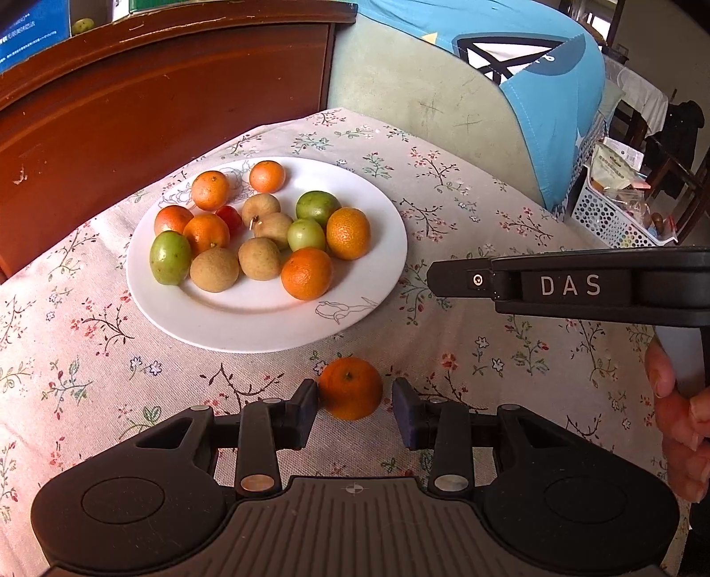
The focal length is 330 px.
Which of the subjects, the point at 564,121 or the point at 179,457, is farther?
the point at 564,121

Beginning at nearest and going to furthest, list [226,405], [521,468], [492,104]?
[521,468] → [226,405] → [492,104]

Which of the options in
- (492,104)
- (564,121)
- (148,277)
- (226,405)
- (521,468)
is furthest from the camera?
(492,104)

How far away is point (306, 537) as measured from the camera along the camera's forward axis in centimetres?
4.6

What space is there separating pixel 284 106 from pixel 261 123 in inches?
1.53

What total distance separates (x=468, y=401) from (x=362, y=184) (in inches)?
7.52

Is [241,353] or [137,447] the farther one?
[241,353]

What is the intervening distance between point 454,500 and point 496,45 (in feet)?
1.19

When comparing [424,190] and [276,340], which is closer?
[276,340]

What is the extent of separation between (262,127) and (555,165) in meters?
0.33

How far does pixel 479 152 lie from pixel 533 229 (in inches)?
4.30

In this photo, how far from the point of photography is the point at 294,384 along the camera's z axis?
170 mm

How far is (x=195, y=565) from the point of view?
3.6cm

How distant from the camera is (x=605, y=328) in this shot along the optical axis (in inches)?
8.70

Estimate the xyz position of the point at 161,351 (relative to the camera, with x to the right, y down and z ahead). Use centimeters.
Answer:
(-11.3, 2.6, 16.9)

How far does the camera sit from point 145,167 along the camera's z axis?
257 mm

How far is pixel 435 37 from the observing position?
25.9cm

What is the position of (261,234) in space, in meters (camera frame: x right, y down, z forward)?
(-0.062, -0.047, 0.208)

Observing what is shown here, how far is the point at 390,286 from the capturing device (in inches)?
7.90

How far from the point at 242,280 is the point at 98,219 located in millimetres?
174

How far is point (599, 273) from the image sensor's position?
7.0cm

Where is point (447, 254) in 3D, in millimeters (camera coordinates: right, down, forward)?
(69, -40, 244)

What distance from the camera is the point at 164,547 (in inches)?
1.47
